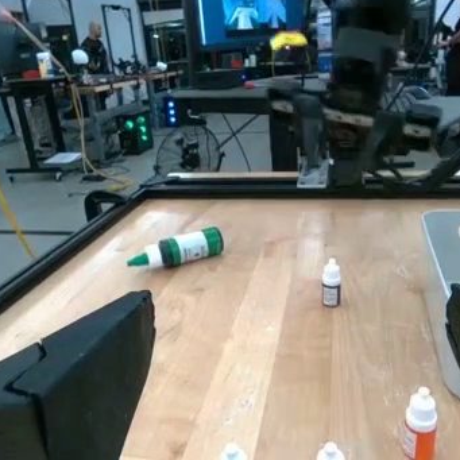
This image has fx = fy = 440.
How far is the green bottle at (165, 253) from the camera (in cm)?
54.0
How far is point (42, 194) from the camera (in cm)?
380.3
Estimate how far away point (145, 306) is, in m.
0.097
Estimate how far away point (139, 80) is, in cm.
422.8
